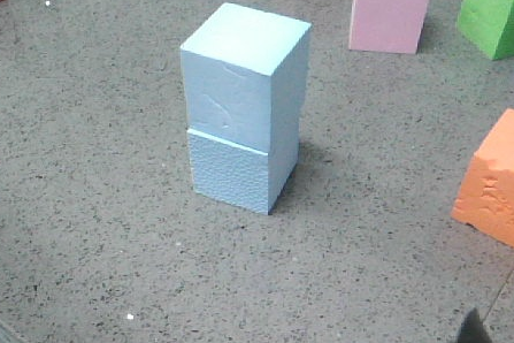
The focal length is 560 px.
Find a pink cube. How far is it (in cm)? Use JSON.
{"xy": [390, 4], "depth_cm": 49.9}
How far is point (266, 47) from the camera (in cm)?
33.2
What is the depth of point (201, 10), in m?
0.58
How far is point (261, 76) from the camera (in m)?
0.32
